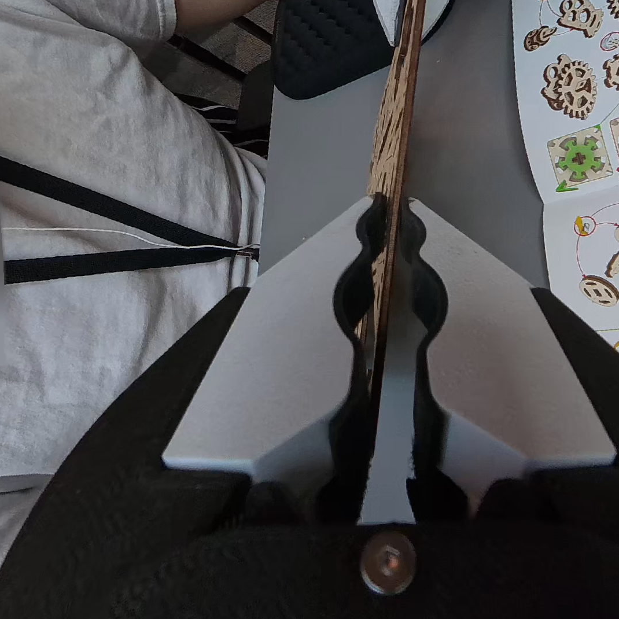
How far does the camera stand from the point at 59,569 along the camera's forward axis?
0.212 feet

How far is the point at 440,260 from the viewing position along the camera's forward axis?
0.10 meters

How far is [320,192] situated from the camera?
1.140 ft

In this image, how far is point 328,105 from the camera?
1.152 feet

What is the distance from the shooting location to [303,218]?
14.12 inches

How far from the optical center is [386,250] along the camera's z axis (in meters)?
0.14

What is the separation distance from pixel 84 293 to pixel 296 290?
306mm

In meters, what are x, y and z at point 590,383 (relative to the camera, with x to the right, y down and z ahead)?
(0.045, 0.012, 0.070)

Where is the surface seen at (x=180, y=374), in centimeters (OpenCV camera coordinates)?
(-2.0, 0.9, 8.5)

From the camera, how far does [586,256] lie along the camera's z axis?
0.639 feet

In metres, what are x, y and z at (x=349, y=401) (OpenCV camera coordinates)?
(0.007, 0.013, 0.075)

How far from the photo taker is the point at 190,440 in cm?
7.5

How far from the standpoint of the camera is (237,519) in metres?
0.07
